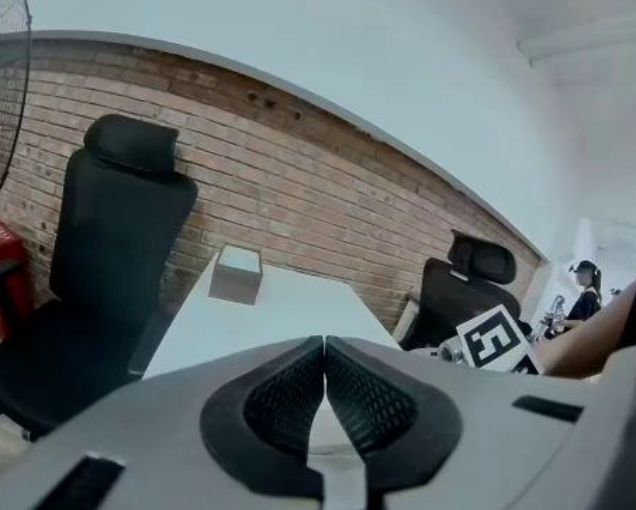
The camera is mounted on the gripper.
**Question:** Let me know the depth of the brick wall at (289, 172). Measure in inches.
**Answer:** ~31.9 in.

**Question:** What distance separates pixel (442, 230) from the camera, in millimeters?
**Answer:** ~1150 mm.

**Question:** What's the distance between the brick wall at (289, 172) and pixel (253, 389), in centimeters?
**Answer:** ~84.2 cm.

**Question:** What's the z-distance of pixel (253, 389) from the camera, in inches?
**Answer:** ~2.5 in.

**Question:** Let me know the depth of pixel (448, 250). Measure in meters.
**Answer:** ~1.218 m.

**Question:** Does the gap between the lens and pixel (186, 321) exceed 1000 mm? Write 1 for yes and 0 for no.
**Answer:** 0

